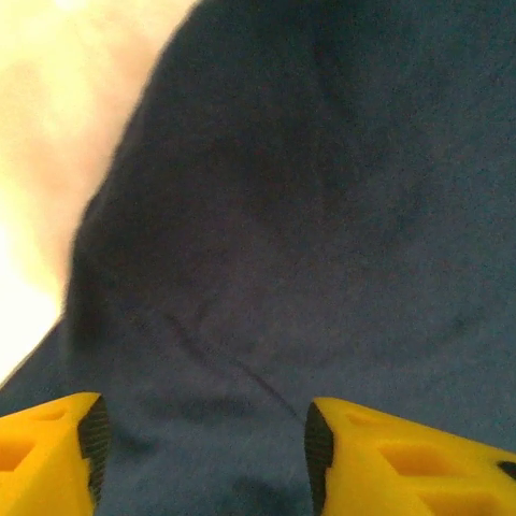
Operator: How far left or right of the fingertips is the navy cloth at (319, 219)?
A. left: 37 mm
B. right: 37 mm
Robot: B
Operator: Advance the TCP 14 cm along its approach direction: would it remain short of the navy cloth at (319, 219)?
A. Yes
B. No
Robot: B
